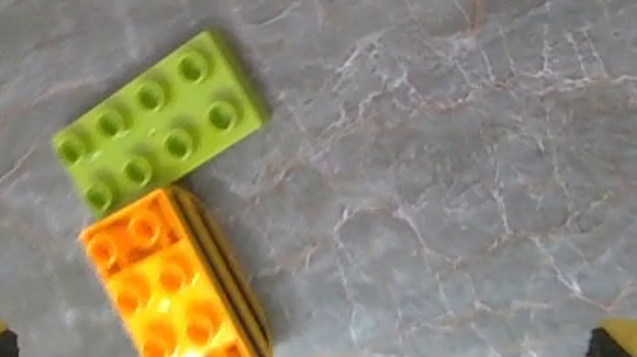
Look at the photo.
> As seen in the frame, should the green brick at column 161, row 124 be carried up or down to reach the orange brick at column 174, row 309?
Down.
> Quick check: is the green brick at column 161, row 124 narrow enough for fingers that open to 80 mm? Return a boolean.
True
